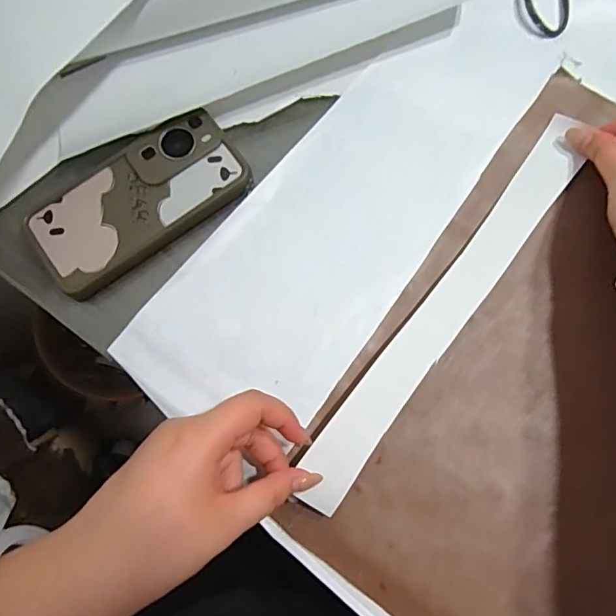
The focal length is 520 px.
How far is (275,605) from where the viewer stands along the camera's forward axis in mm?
397

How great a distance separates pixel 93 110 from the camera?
1.366ft

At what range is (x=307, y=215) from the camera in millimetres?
390

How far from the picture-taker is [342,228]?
390 mm

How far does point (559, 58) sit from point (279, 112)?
224 mm

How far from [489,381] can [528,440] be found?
0.05 metres

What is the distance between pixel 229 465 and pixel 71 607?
4.47 inches

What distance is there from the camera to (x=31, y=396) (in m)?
0.88

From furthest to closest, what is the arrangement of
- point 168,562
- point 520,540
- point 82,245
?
point 82,245 > point 520,540 > point 168,562

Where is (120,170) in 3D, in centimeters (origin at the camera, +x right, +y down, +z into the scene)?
(-14.1, -10.3, 39.4)

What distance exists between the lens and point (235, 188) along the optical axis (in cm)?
39.4

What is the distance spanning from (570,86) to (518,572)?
0.36 m

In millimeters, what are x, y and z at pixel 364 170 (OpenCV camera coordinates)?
(43, -105, 402)

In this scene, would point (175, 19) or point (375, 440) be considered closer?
point (375, 440)

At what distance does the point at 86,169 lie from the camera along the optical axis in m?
0.39

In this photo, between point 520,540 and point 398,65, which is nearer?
point 520,540

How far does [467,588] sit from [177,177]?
346mm

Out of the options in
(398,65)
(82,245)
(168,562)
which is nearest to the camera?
(168,562)

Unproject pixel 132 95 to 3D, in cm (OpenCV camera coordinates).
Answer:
(-13.8, -16.8, 41.6)

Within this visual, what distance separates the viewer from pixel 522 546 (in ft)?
1.09

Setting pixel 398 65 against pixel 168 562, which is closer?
pixel 168 562

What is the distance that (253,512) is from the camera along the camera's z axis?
295mm

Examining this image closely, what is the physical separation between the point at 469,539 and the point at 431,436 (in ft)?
0.22
